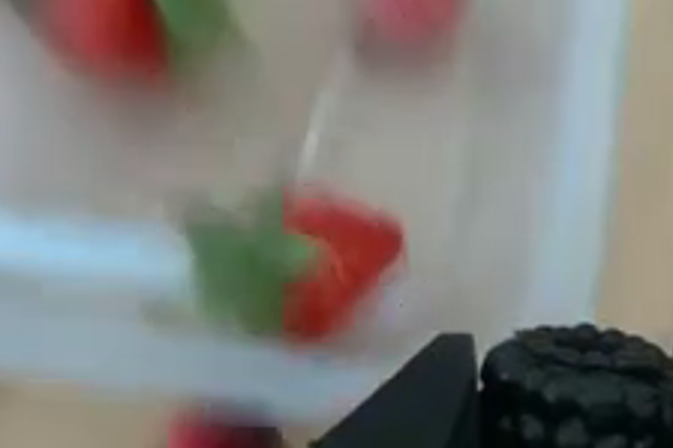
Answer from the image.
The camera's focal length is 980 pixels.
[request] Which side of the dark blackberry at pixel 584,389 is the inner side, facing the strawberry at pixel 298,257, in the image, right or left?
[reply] left
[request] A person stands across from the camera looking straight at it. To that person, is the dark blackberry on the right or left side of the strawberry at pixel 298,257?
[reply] left
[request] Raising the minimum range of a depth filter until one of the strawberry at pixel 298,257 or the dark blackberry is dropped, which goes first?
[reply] the dark blackberry
